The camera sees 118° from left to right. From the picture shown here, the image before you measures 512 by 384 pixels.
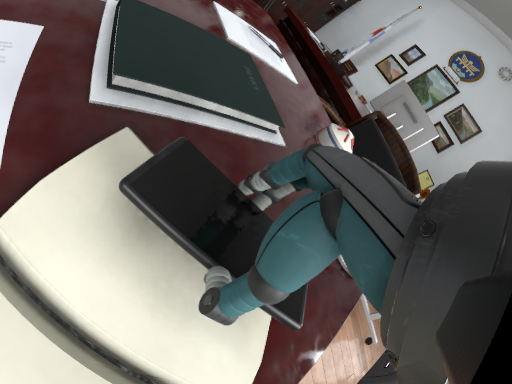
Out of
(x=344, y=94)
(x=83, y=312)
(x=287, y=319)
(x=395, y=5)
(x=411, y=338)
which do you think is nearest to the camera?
(x=411, y=338)

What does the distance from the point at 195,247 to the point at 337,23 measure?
6072 millimetres

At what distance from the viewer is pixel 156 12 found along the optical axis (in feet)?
0.850

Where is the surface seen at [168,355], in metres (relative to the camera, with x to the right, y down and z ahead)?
(-0.053, 0.100, 0.122)

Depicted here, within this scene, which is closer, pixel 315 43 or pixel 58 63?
pixel 58 63

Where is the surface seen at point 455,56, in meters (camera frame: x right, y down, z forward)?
(3.162, -2.148, 2.597)

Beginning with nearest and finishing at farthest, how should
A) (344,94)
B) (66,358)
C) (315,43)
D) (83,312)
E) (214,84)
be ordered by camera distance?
(66,358) < (83,312) < (214,84) < (344,94) < (315,43)

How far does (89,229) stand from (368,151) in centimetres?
127.5

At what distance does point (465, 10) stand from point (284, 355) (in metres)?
5.421

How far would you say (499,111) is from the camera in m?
2.108

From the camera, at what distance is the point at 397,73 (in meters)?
3.360

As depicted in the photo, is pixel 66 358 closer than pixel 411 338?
No

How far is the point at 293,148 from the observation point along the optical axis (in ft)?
1.358

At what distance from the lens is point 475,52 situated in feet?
7.698

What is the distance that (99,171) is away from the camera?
0.144 metres

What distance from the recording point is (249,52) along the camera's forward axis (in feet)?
1.622

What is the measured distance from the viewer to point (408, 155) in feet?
3.516

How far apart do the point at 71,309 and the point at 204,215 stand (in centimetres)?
9.6

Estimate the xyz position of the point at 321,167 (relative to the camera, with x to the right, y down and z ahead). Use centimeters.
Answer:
(2.6, -1.0, 9.5)

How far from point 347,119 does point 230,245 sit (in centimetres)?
174.7

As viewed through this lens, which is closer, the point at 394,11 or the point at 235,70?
the point at 235,70

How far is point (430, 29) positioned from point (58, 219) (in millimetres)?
5140

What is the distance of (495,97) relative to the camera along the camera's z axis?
7.048 feet
